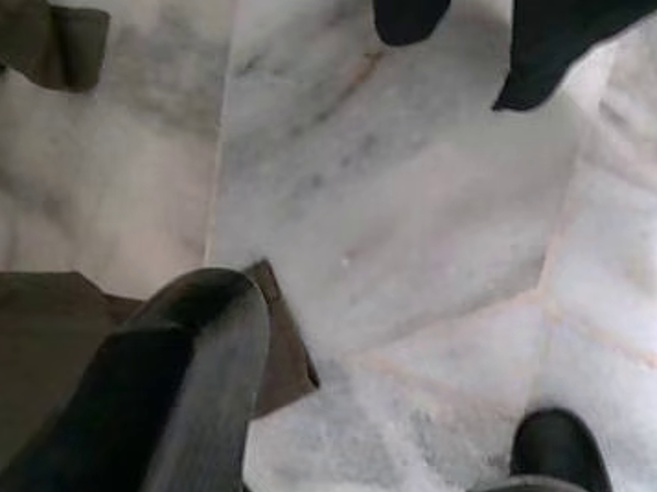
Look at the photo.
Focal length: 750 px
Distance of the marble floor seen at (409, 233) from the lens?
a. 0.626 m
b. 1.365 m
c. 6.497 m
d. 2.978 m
a
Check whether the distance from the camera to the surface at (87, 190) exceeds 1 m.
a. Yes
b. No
b
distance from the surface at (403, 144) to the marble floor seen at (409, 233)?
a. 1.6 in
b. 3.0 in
b
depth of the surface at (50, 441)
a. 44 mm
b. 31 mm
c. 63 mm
c
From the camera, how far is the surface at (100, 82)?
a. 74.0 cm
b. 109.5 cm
a
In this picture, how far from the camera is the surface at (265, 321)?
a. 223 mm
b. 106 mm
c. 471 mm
b
